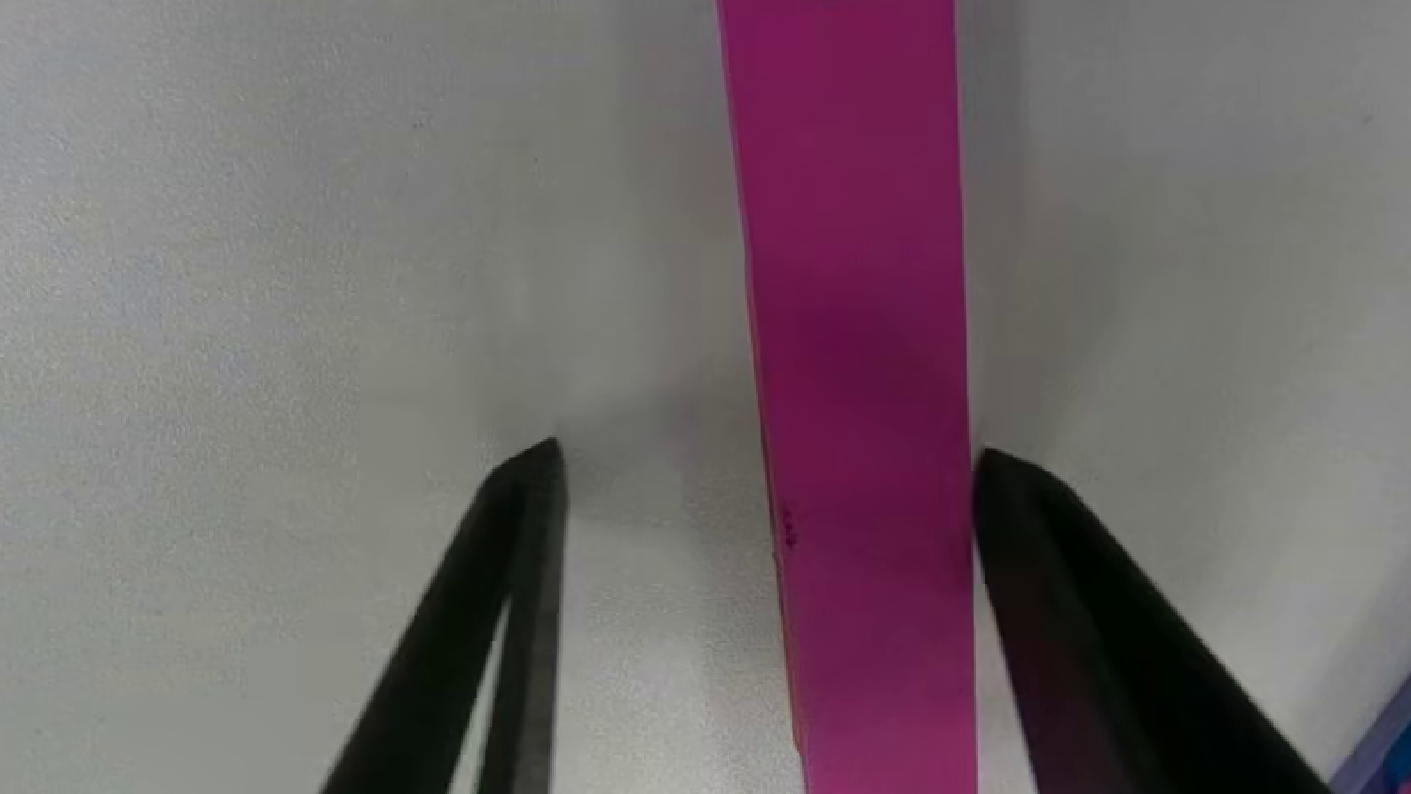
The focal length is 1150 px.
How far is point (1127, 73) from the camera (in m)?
0.108
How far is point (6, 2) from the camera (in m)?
0.104
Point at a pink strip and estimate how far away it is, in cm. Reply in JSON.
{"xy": [838, 59], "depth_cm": 9.7}
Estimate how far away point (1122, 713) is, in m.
0.085
